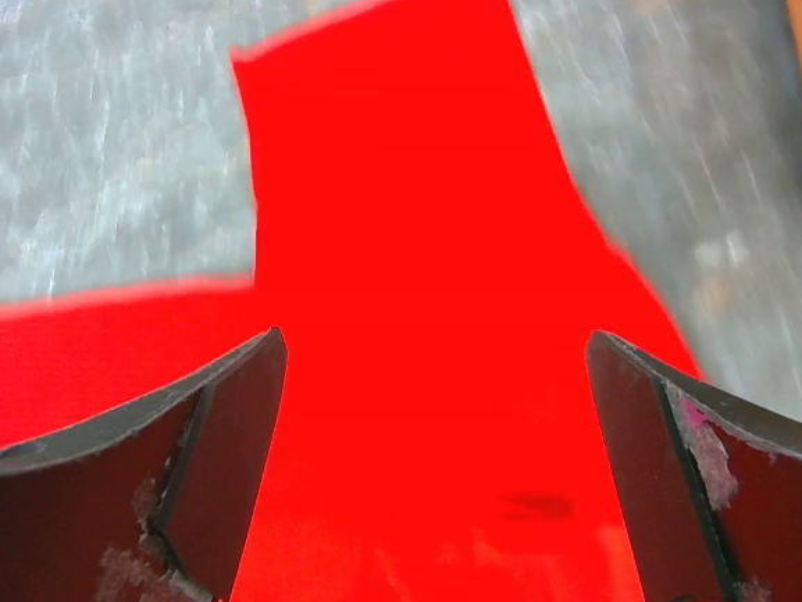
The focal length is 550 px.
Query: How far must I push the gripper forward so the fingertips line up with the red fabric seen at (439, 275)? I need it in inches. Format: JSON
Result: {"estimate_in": 4.4}
